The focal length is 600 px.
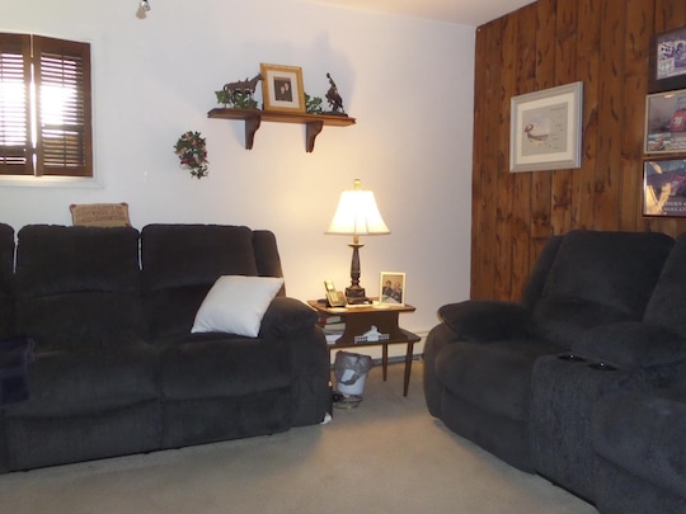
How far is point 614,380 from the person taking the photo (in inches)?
84.9

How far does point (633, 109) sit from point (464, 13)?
1.46 m

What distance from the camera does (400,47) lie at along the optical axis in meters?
4.21

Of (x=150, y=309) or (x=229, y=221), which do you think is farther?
(x=229, y=221)

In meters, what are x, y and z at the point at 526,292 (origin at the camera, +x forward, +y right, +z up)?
(3.25, 0.99, -0.19)

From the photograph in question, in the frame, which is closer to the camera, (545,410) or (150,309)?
(545,410)

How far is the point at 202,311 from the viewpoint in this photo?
3.03 m

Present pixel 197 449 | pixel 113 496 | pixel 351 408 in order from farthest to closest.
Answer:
pixel 351 408 → pixel 197 449 → pixel 113 496

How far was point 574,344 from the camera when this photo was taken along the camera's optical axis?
2479 mm

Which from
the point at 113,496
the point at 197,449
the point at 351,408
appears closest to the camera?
the point at 113,496

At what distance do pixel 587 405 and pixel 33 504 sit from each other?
2046 mm

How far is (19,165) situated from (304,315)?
5.95 feet

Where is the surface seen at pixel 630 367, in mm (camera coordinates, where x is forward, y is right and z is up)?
(2235, 1072, -412)

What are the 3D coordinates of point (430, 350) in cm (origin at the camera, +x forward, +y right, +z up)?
(308, 45, -48)

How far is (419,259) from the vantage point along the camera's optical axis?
14.4 feet

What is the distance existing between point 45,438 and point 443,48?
3518mm

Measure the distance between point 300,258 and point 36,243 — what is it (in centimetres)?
160

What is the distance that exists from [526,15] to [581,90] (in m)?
0.76

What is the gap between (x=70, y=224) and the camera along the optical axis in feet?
11.3

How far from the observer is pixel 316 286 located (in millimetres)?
4065

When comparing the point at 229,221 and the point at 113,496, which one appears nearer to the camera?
the point at 113,496

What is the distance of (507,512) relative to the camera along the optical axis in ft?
7.18

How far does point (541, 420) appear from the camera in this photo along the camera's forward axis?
2332 millimetres
